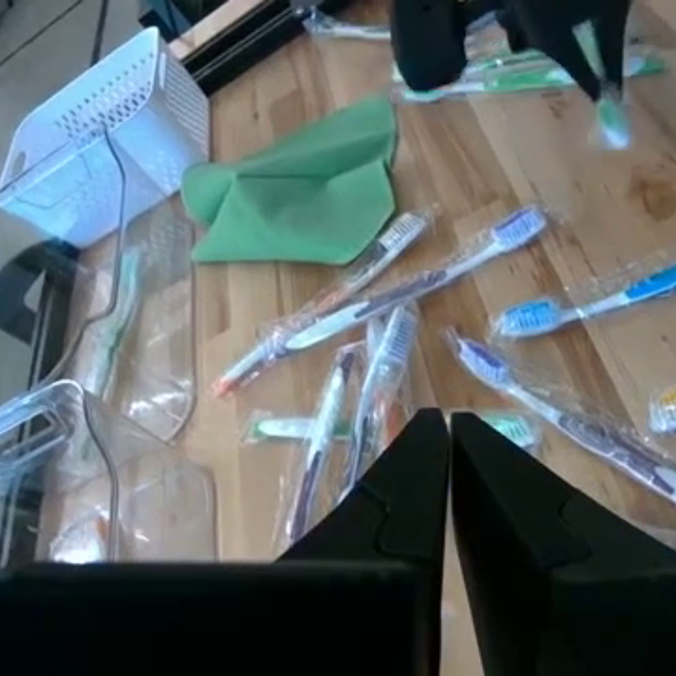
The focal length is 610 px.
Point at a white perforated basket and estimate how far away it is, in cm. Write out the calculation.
Location: (117, 96)
Edges: (17, 215), (195, 83)
Apparent size = √((195 − 17)² + (215 − 83)²) = 222 px
Real size ≈ 20.8 cm
Depth = focal length × real size ÷ apparent size = 610 × 20.8 ÷ 222 = 57.2 cm
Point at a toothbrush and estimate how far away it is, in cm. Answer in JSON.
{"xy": [537, 316], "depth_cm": 31.4}
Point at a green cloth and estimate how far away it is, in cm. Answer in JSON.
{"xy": [297, 203], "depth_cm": 44.5}
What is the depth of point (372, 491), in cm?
7.5
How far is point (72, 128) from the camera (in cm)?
63.2
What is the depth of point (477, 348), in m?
0.320
